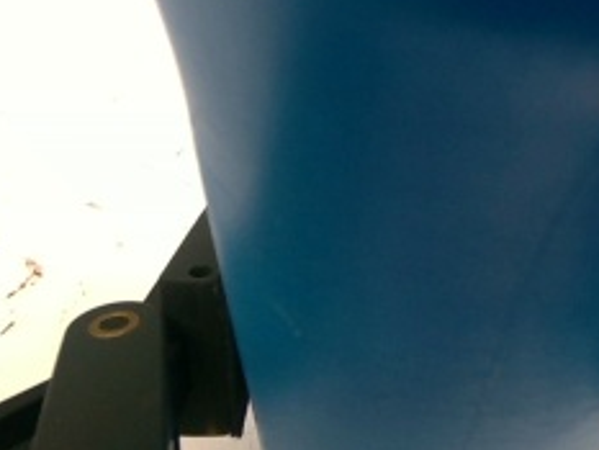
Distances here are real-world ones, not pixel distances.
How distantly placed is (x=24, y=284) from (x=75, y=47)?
14.1 cm

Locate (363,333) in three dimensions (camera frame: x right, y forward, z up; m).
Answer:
(0.007, 0.059, -0.011)

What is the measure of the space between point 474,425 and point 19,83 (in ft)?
0.864

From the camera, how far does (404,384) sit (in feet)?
0.207

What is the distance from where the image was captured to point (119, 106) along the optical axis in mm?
251

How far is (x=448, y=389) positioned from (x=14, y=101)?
9.92 inches

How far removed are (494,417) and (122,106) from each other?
0.224 metres

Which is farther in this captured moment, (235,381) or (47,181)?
(47,181)

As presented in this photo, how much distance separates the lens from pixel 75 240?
8.05 inches

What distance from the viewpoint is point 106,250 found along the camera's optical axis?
0.201m

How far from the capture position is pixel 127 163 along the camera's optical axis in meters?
0.228

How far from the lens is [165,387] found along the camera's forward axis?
0.064 meters

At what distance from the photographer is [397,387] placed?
64 millimetres

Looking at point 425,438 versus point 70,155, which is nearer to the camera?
point 425,438

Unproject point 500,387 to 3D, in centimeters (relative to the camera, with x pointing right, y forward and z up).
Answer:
(2.3, 6.2, -1.8)

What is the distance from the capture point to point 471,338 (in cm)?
5.6

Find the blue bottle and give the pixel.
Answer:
[500,142]

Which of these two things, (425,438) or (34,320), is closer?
(425,438)
